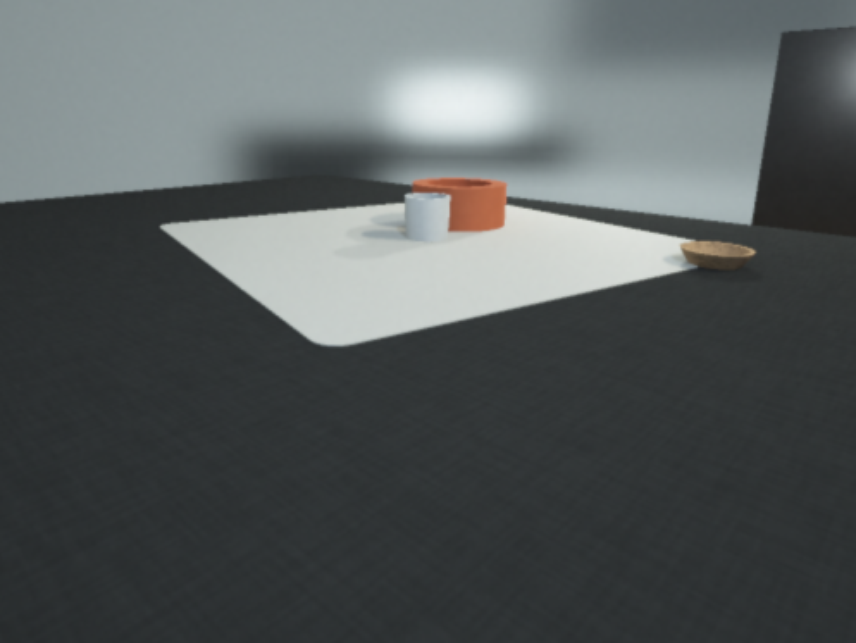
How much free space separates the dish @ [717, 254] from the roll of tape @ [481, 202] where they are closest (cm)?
19.9
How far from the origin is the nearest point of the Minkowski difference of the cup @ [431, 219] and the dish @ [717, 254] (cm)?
21.9
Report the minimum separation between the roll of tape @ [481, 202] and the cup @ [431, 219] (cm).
1.6
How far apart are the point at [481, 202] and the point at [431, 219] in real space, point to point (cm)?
8.2
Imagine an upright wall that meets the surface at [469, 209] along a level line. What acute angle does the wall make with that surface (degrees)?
0
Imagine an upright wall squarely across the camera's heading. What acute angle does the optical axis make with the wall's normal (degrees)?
20
